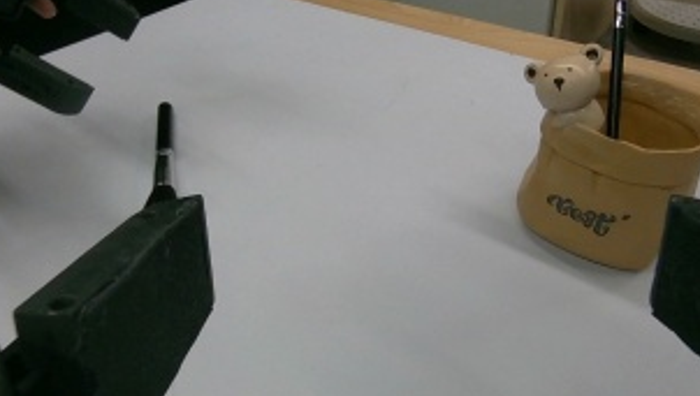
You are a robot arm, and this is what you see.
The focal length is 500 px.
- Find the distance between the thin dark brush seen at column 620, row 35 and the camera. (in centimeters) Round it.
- 24 centimeters.
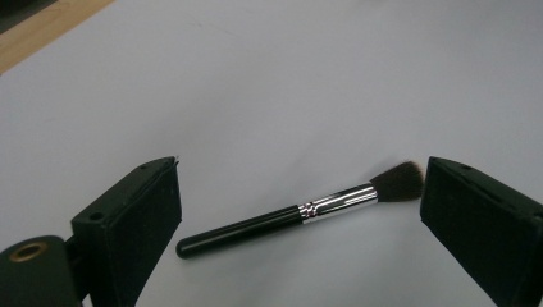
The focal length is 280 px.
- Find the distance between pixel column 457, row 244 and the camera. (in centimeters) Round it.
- 8 centimeters.
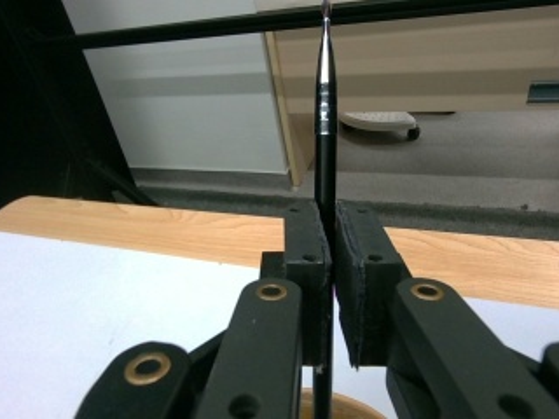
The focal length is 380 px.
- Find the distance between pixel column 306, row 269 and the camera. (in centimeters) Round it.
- 8 centimeters.
